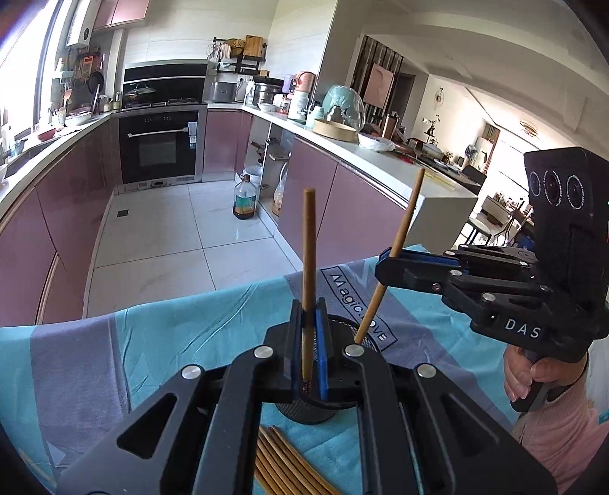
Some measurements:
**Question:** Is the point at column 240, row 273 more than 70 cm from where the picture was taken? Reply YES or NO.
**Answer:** YES

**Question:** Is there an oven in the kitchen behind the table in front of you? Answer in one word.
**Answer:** Yes

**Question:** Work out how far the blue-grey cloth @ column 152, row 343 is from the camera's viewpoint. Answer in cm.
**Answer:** Along the camera's viewing axis, the blue-grey cloth @ column 152, row 343 is 23.3 cm out.

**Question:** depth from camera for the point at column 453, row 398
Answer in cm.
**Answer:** As far as I can tell, the point at column 453, row 398 is 5.0 cm from the camera.

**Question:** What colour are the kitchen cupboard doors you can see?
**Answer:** The cupboard doors are a dusty purple-mauve.

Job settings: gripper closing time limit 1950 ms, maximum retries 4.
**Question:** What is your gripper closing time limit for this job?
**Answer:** 1950 ms

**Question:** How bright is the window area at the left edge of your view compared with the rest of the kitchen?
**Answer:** The window area is much brighter and looks washed out.

